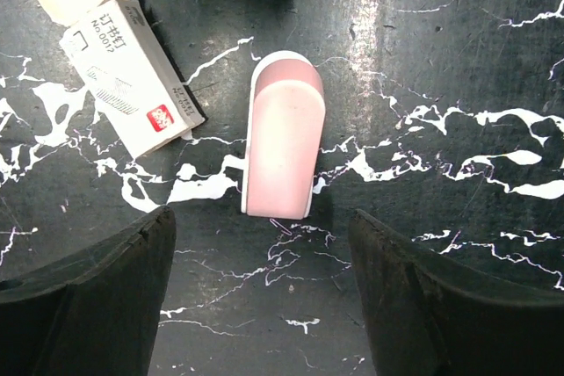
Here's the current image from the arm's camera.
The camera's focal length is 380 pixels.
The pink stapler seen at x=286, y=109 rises 5.6 cm from the table.
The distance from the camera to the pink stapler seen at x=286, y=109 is 11.2 cm.
